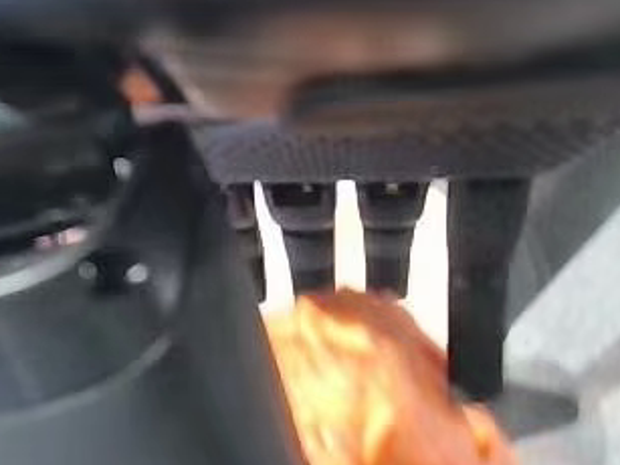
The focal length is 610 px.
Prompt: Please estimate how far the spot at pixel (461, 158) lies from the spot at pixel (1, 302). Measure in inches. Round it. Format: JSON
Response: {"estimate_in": 2}

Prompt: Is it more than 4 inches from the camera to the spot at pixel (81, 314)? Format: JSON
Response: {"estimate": false}

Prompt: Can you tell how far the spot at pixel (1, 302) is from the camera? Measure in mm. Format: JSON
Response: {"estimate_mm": 45}

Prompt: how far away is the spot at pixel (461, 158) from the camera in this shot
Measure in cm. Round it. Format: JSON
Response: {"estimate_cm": 8}

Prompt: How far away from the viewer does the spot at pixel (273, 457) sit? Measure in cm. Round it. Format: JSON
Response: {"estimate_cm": 6}

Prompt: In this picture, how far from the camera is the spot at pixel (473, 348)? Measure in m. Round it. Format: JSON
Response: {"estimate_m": 0.13}

